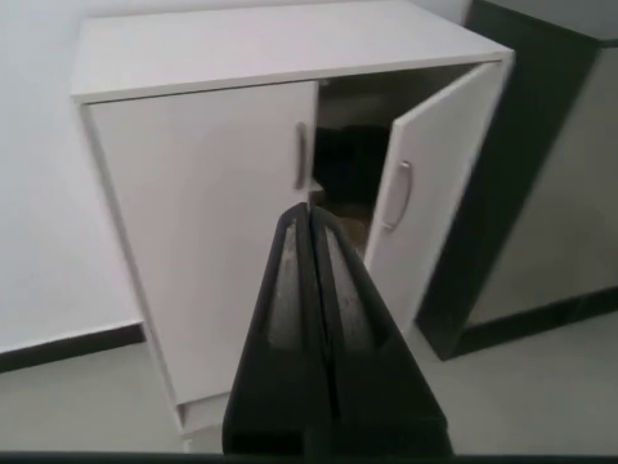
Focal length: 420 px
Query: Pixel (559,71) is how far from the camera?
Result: About 687 mm from the camera.
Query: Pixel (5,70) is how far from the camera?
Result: About 617 mm from the camera.
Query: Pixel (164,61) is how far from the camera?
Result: About 460 mm from the camera.
